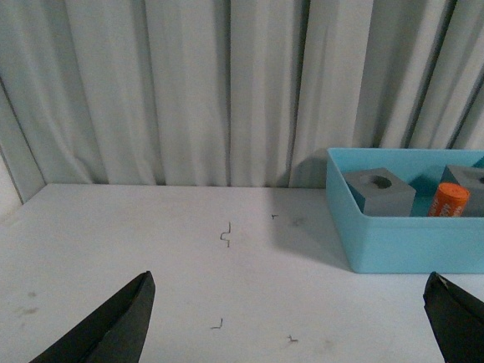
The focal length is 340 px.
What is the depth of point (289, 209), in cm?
62.3
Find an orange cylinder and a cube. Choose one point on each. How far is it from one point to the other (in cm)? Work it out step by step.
Orange cylinder: at (450, 200), depth ≈ 49.0 cm
Cube: at (381, 194), depth ≈ 49.8 cm
Offset across the image ≈ 10.0 cm
Depth offset = 49.8 - 49.0 = 0.8 cm
Total distance = √(offset across the image² + depth offset²) = √(10.0² + 0.8²) = 10.0 cm
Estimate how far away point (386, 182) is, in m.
0.535
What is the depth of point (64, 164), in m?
0.659
